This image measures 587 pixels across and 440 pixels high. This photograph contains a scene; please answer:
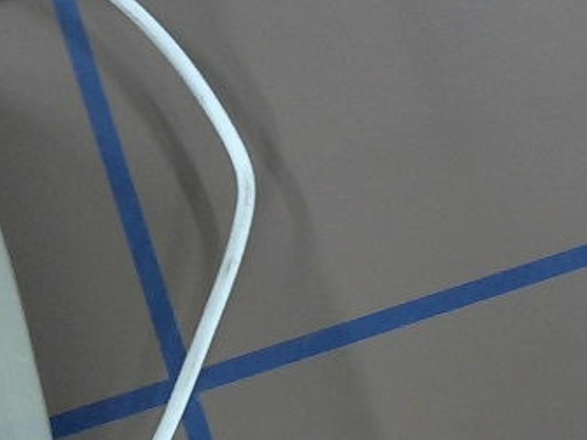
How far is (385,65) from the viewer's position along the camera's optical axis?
38.6 centimetres

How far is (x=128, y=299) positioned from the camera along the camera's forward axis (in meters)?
0.364

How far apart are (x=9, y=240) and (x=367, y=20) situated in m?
0.193

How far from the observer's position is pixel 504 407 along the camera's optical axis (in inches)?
14.46

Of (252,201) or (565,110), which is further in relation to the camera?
(565,110)

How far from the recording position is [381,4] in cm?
39.0

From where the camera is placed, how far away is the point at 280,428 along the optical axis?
360 mm

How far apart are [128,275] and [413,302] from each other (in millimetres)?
130

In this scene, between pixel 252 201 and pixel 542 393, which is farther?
pixel 542 393

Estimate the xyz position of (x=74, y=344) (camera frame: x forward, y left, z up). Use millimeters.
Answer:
(360, 96, -55)

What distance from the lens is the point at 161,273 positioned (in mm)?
367

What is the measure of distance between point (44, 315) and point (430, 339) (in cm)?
17.3

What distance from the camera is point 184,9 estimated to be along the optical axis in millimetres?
384

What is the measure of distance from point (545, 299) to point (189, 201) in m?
0.172

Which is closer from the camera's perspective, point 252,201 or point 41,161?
point 252,201

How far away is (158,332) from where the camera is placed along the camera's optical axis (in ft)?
1.192

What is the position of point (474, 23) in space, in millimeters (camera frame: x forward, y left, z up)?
(391, -88, 95)

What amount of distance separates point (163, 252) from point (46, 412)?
0.274ft

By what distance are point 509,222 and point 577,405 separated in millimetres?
91

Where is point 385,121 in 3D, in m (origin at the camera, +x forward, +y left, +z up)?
(0.382, -0.043, 0.047)

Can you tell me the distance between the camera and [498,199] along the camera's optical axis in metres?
0.380
